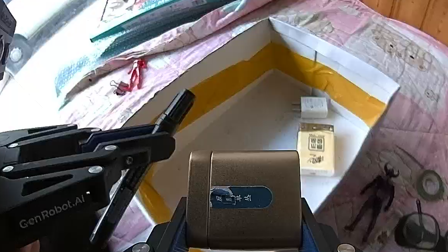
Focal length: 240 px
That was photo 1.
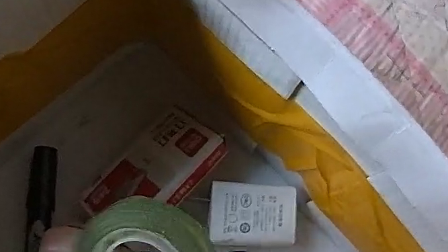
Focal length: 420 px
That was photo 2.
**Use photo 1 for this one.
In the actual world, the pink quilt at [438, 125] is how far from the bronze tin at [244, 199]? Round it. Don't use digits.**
Sixteen inches.

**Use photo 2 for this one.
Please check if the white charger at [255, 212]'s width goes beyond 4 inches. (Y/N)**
N.

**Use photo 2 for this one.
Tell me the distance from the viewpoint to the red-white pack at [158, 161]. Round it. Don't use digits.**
Eight inches.

